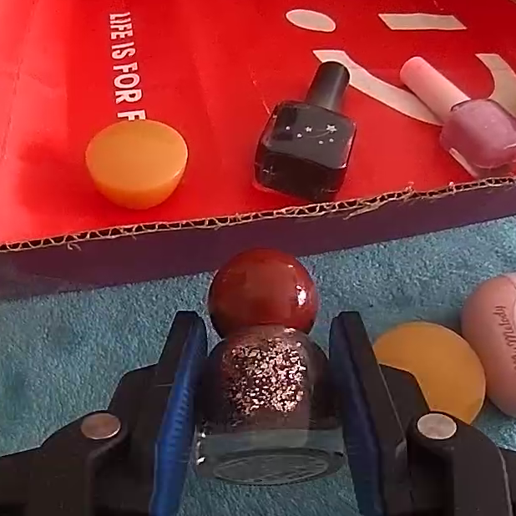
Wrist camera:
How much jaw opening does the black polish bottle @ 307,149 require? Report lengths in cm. about 3.3 centimetres
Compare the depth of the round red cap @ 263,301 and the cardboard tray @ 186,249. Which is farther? the cardboard tray
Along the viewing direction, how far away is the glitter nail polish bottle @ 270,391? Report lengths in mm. about 94 millimetres
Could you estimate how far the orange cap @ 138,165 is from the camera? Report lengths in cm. about 17.8 centimetres
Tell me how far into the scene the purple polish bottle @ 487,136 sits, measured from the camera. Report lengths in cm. about 21.1 centimetres
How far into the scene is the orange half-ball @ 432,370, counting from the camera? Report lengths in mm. about 136 millimetres
